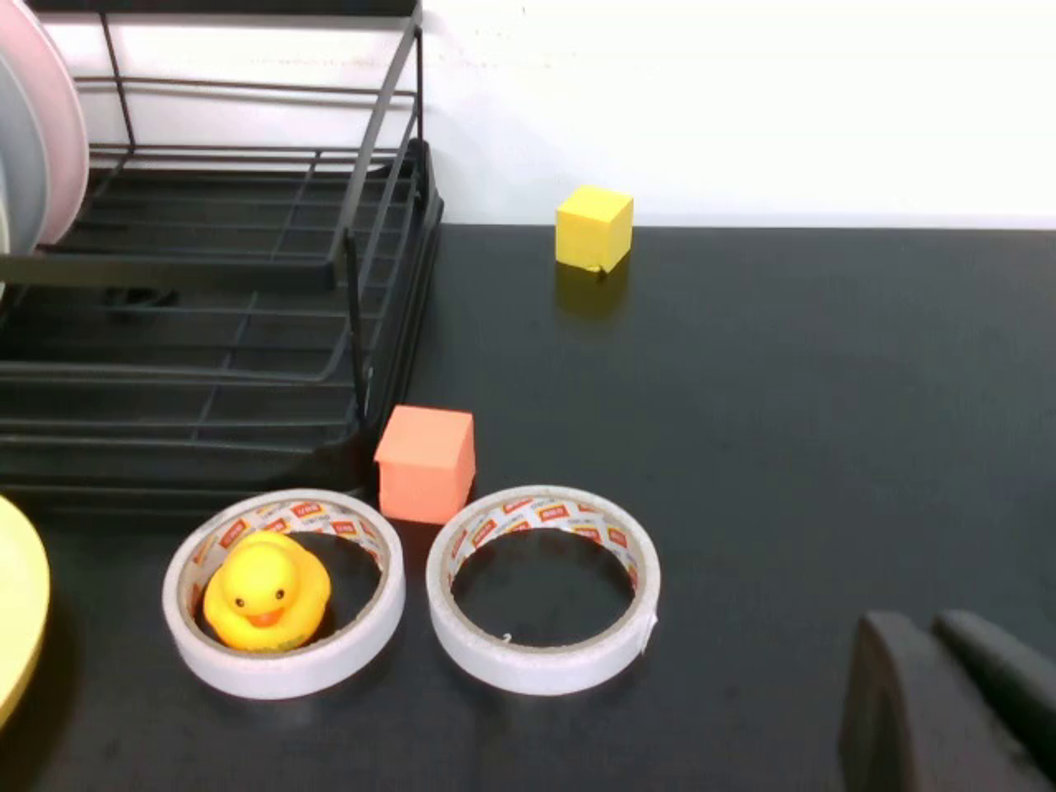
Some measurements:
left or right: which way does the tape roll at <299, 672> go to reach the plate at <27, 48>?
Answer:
Left.
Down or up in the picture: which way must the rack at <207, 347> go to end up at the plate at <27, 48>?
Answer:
Up.
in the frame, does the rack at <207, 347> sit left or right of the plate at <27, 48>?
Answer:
Right.
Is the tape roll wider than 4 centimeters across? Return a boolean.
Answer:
True
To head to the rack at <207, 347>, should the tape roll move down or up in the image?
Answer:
Up.
